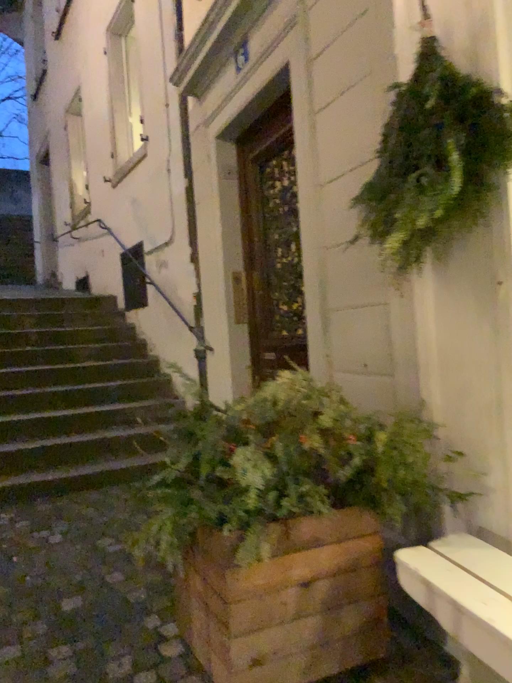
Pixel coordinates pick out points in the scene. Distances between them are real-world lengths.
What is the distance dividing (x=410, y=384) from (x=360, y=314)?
0.38 meters

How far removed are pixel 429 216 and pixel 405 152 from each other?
257 mm

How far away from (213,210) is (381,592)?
2.59m

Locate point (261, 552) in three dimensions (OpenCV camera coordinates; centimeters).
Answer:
(2, 61, 159)

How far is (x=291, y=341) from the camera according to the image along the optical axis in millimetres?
3281

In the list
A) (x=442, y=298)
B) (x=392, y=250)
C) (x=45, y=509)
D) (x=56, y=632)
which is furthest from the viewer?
(x=45, y=509)

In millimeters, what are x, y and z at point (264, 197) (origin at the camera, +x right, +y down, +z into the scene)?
(53, -791, 3301)

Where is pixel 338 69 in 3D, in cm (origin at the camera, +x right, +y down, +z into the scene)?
(33, -103, 222)

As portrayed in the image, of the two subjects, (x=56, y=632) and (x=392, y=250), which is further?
(x=56, y=632)

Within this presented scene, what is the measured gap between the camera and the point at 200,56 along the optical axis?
334cm

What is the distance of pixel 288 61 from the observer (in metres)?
2.58

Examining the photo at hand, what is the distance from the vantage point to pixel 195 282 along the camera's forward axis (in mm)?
4012

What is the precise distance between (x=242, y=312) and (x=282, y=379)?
1954 mm

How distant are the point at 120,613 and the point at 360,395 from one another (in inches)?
49.2

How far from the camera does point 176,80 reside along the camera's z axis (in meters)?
3.63

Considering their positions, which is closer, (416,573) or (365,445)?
(416,573)

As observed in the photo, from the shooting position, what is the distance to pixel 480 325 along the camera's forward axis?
1652 millimetres

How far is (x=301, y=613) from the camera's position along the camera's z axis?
165 cm

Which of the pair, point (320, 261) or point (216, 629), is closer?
point (216, 629)

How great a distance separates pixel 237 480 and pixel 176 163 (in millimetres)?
3069

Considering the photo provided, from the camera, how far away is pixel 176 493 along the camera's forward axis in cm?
167

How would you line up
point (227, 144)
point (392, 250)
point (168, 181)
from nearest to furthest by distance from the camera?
point (392, 250) → point (227, 144) → point (168, 181)

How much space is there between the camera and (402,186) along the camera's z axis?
1.59m
